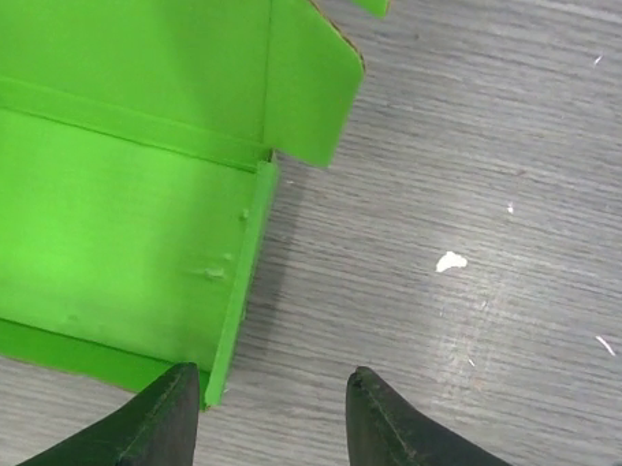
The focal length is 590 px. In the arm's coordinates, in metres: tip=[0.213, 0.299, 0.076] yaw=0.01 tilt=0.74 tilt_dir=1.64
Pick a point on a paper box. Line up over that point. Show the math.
Paper box: at (75, 110)
Where the gripper would land: (280, 333)
Offset right in the image ≈ -0.065 m
Offset up in the image ≈ 0.076 m
Image right, in the arm's axes = (cos(yaw), sin(yaw)) = (cos(0.01), sin(0.01)) = (1.000, 0.010)
Image up, in the arm's axes = (-sin(yaw), cos(yaw)) = (-0.010, 1.000)
Move = offset right * image right + offset up * image up = -0.065 * (1.000, 0.010) + 0.076 * (-0.010, 1.000) = (-0.066, 0.075) m
Goal = tip + move = (0.213, 0.299) + (-0.066, 0.075) = (0.147, 0.374) m
Length of the move = sqrt((-0.066)^2 + 0.075^2) = 0.100 m
Already lined up (within 0.02 m)? 0.100 >= 0.02, so no
